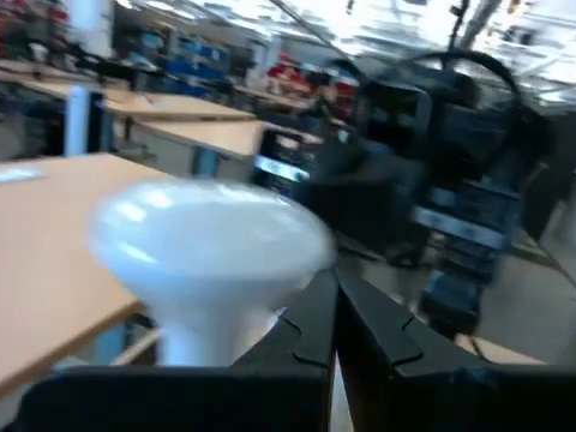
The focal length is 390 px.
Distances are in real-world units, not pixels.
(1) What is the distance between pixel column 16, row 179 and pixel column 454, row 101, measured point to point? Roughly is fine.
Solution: Best guess: 44 inches.
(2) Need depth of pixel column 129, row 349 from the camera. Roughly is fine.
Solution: Roughly 20 inches from the viewpoint.
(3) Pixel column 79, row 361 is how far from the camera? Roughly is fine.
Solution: It's 21 inches away.
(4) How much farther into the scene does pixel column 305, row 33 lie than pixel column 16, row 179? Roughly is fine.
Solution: My estimate is 148 inches.
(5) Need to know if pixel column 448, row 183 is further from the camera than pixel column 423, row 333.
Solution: yes
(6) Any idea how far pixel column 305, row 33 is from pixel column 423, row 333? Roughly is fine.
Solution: 206 inches
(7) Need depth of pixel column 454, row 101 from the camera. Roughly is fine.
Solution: I'd estimate 10 inches.
